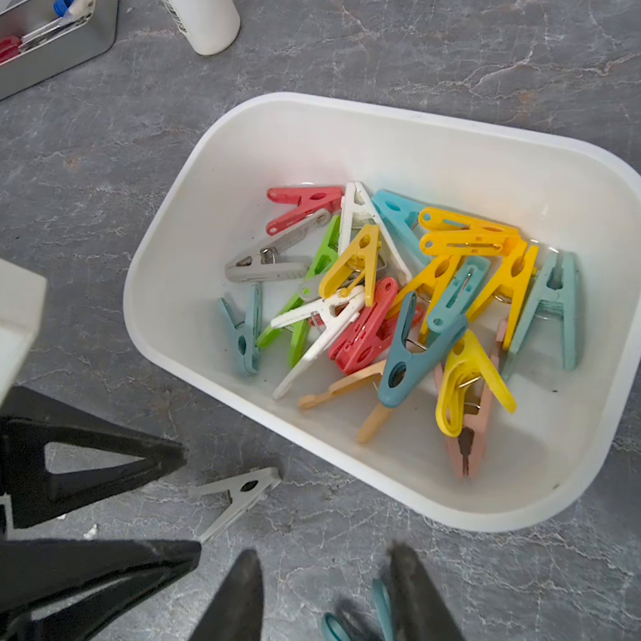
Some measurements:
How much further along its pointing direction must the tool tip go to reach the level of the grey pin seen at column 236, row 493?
4.9 in
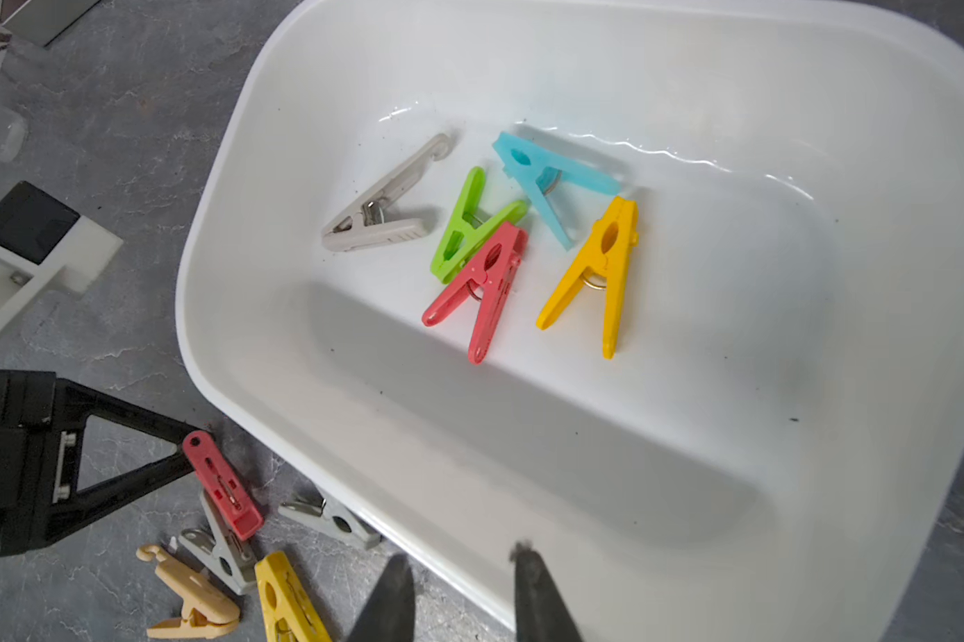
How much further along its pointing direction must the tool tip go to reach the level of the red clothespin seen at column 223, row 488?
4.6 in
